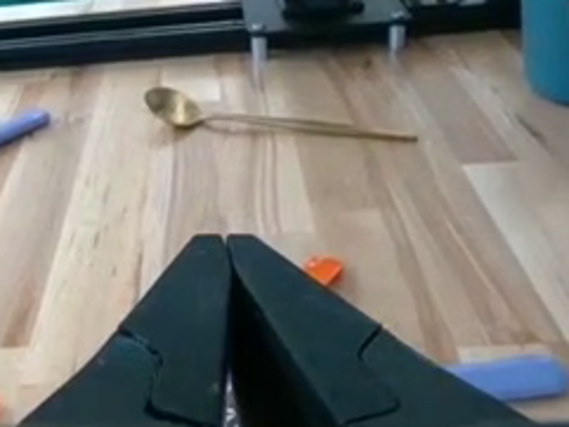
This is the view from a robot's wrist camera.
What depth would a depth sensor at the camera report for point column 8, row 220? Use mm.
approximately 417 mm
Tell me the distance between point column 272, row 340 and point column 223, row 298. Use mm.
approximately 8 mm
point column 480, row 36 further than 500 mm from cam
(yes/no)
yes
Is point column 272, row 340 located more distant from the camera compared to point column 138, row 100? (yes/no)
no
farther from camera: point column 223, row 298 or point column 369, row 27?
point column 369, row 27
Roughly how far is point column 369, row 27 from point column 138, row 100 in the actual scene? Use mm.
approximately 191 mm
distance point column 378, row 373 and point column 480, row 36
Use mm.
approximately 586 mm
